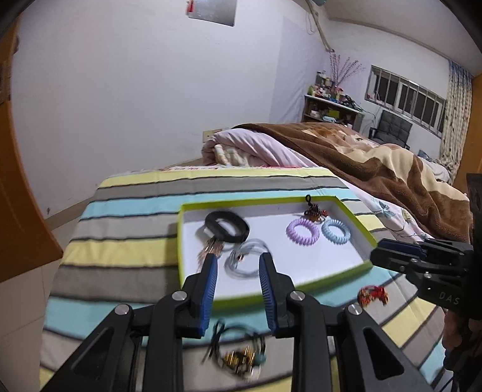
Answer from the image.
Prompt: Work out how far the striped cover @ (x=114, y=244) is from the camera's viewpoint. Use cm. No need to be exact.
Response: approximately 22 centimeters

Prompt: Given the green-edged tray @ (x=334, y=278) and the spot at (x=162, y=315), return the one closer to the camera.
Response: the spot at (x=162, y=315)

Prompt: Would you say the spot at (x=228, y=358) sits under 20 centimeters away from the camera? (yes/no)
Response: yes

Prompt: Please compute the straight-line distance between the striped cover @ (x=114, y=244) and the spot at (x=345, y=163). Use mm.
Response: approximately 757 millimeters

